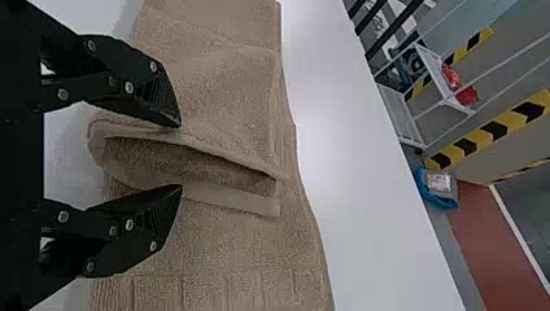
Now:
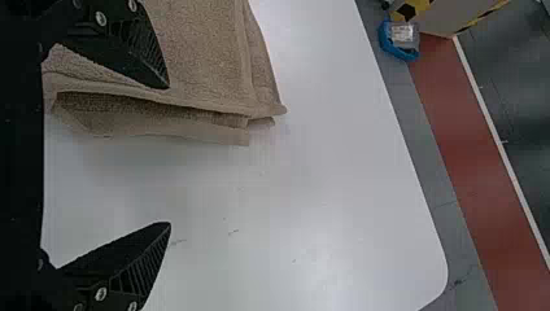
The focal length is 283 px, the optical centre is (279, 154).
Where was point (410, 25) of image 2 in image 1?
[447, 174]
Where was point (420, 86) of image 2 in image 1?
[461, 238]
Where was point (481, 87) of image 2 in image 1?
[530, 243]
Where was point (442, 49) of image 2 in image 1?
[479, 197]
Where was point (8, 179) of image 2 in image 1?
on the gripper
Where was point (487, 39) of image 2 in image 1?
[525, 189]
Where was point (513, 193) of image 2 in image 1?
out of view
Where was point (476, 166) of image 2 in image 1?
out of view
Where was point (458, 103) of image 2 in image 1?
[507, 261]
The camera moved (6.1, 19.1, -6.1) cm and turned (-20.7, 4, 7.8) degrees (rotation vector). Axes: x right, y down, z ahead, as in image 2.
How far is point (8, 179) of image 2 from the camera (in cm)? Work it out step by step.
In image 1: it moves with the camera, so can't triangulate
Depth by eye ≈ 9.0 cm
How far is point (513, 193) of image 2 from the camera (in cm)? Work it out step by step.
In image 1: out of view, so can't triangulate
Depth by eye ≈ 217.8 cm
